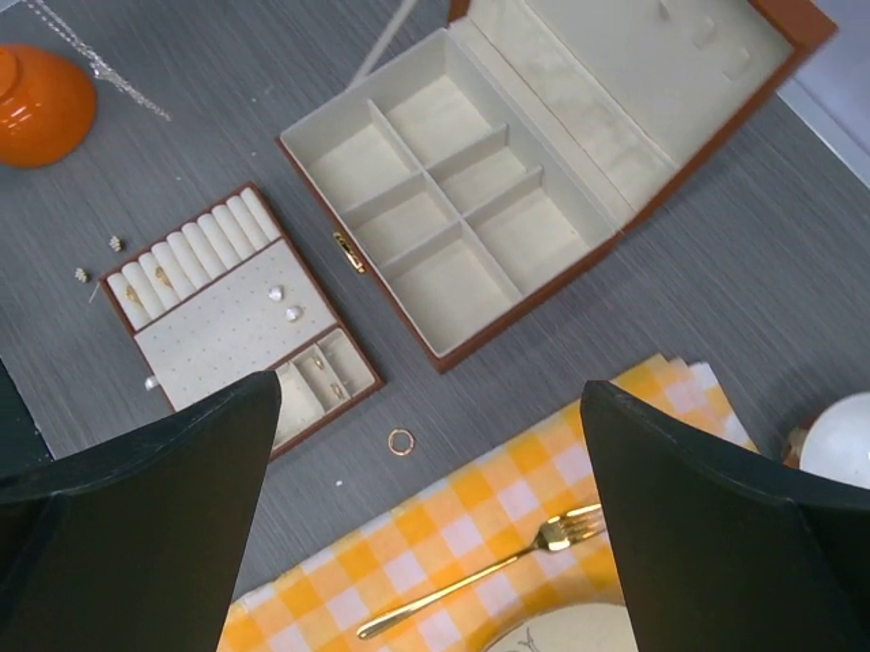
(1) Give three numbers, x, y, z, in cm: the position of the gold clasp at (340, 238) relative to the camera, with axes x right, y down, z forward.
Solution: -7.4, -6.7, 41.1
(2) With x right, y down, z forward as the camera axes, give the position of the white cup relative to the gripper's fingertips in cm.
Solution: 31.0, 7.9, 25.6
